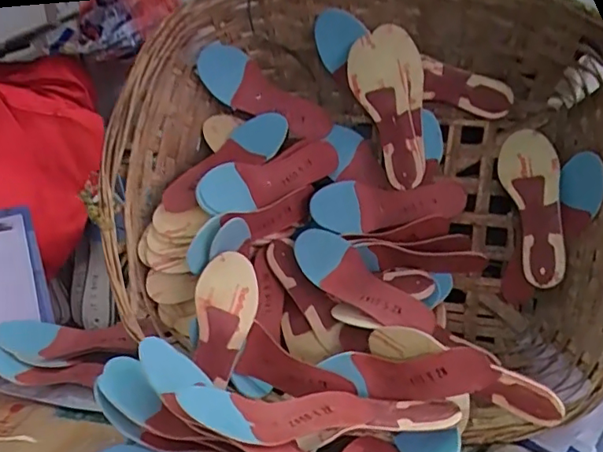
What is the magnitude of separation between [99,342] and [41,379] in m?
0.083

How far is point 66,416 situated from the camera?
65.7cm

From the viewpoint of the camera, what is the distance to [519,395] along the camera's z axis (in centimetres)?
53.3

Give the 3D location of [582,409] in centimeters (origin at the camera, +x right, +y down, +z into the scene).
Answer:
(28.1, 18.3, 53.1)

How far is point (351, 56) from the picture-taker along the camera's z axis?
653 millimetres

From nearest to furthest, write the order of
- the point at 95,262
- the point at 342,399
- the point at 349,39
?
the point at 342,399, the point at 349,39, the point at 95,262

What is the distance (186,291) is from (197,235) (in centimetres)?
8.6

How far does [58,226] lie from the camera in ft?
2.777

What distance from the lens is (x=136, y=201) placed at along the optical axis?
690mm

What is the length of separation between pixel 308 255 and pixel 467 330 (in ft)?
0.783

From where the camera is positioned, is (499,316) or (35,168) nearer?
(499,316)

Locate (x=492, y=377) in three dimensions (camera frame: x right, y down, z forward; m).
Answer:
(0.194, 0.154, 0.541)

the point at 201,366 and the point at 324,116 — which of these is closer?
the point at 201,366

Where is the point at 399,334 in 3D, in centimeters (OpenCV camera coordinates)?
(10.9, 12.0, 58.9)

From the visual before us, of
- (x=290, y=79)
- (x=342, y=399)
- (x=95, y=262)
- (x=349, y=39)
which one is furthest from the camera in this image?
(x=95, y=262)

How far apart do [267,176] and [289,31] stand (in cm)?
17.9

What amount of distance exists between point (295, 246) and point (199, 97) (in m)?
0.233

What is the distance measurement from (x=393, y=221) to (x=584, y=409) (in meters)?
0.307

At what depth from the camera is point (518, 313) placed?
69.4 cm

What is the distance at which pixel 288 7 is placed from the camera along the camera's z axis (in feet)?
1.943

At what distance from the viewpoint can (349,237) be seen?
0.696m

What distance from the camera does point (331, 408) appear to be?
538 millimetres
